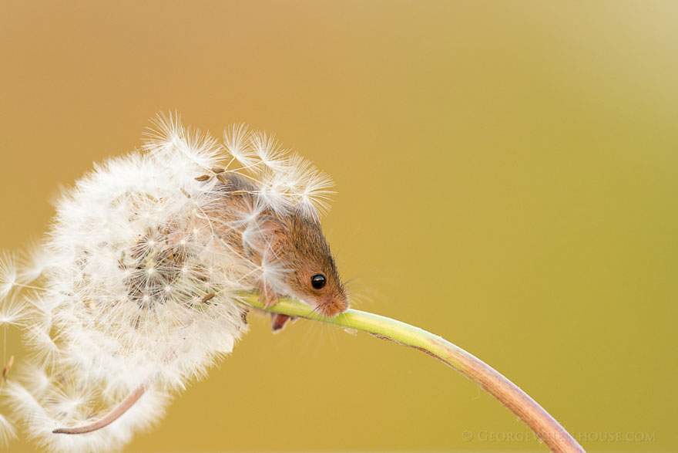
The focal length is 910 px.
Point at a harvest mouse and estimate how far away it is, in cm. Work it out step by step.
Location: (281, 248)
Endpoints: (216, 174), (338, 312)
Span in the image = √((338 - 216)² + (312 - 174)²) = 184 px
Real span ≈ 3.6 cm
Depth = focal length × real span / span in the image = 910 × 3.6 / 184 = 17.8 cm
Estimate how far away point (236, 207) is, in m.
0.178
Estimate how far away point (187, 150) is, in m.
0.183
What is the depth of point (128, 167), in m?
0.187
